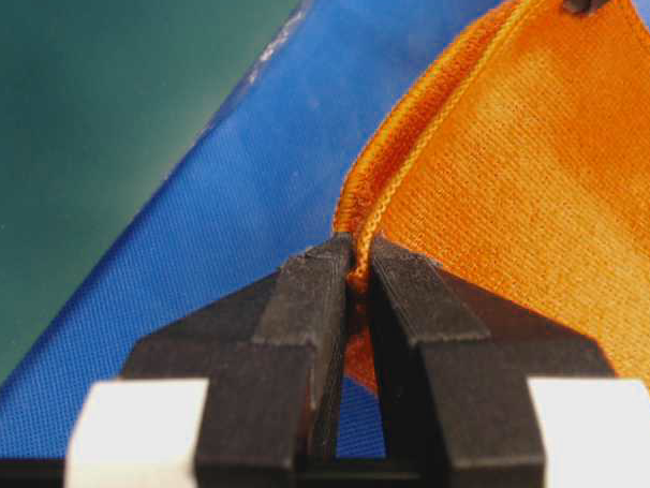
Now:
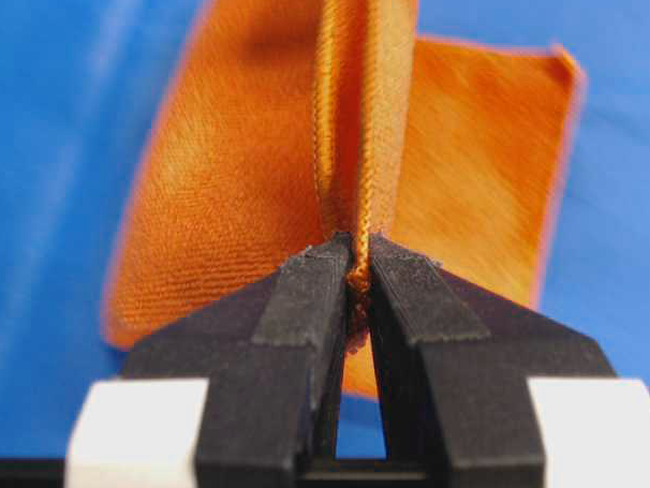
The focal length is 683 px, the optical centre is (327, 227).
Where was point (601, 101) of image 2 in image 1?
out of view
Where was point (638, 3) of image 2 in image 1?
out of view
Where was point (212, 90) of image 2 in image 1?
out of view
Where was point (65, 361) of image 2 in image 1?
out of view
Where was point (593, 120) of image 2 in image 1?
out of view
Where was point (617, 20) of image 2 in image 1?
out of view
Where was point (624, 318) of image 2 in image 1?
out of view
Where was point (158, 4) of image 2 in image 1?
out of view
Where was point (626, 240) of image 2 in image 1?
out of view
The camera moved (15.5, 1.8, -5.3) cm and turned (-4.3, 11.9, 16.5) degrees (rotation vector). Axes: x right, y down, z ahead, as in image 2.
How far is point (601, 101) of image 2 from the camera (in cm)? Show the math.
In image 1: out of view, so can't triangulate
Depth ≈ 28.4 cm
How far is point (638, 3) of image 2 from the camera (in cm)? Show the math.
In image 1: out of view, so can't triangulate
Depth ≈ 29.9 cm
